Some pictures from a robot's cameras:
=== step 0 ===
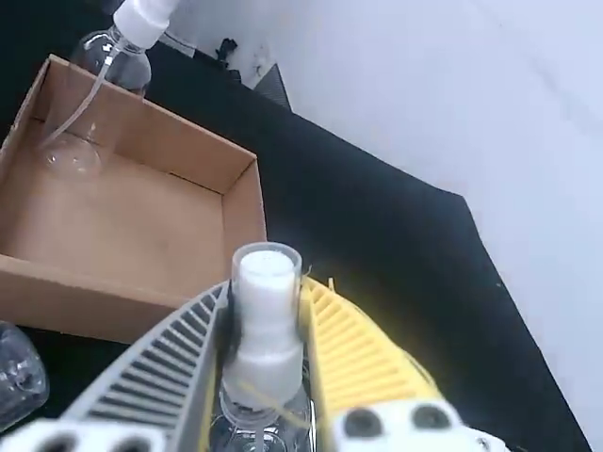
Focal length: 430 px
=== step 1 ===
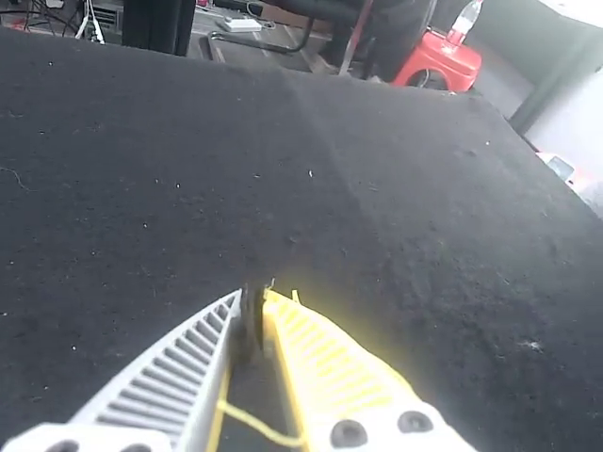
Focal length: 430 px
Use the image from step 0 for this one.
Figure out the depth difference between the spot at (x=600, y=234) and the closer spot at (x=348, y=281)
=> 0.200 metres
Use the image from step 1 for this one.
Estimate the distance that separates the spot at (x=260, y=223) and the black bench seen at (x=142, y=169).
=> 0.081 metres
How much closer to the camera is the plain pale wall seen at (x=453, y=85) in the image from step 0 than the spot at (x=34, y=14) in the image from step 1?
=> 0.329 metres
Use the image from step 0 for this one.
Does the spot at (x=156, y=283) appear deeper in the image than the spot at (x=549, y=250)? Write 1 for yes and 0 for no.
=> 0
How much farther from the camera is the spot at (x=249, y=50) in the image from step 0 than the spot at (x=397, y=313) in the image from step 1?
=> 1.552 metres
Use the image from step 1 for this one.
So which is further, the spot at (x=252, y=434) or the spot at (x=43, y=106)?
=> the spot at (x=43, y=106)
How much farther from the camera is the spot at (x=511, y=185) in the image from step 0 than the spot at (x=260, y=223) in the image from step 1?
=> 0.469 metres
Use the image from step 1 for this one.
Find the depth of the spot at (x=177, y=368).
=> 0.095 metres
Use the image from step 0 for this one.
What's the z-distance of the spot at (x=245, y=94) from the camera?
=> 0.510 metres
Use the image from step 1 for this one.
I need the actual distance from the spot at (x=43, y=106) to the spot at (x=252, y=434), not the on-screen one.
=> 0.235 metres
